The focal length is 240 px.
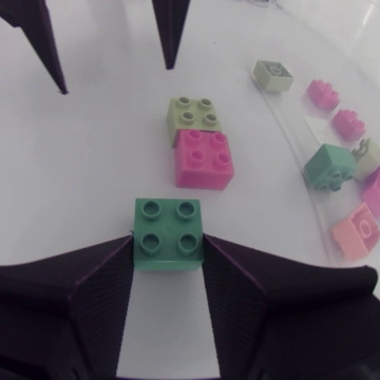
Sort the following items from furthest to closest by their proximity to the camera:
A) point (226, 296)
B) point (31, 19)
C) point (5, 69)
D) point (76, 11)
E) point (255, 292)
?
point (76, 11), point (5, 69), point (31, 19), point (226, 296), point (255, 292)

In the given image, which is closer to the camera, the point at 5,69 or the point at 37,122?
the point at 37,122

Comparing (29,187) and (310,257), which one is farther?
(310,257)

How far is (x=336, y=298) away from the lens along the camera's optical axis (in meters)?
0.038

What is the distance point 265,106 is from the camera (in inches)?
8.68

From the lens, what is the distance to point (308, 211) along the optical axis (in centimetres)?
16.4

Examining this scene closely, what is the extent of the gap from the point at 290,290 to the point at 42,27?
167 mm

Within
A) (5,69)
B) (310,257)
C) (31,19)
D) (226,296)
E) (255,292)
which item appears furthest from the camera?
(5,69)

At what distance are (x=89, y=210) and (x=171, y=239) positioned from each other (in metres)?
0.054

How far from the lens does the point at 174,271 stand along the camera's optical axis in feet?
0.398

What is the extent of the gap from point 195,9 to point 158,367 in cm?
50.1

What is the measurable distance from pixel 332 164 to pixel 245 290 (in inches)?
5.41

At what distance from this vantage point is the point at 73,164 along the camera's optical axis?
0.454 feet

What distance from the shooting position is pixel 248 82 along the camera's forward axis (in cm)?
23.8

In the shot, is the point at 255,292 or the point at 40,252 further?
the point at 40,252

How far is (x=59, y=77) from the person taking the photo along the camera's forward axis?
125 millimetres

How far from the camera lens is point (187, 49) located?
0.824 ft

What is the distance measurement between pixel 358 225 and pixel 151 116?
174 mm

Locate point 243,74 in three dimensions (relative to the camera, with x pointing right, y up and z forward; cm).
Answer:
(6.3, 13.0, 24.7)

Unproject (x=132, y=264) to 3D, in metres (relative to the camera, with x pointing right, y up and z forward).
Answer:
(-0.025, -0.033, 0.099)

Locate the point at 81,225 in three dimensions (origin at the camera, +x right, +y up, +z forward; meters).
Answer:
(-0.059, -0.020, 0.121)

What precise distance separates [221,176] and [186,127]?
0.040 metres

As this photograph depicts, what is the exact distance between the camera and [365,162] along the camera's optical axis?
18.7cm
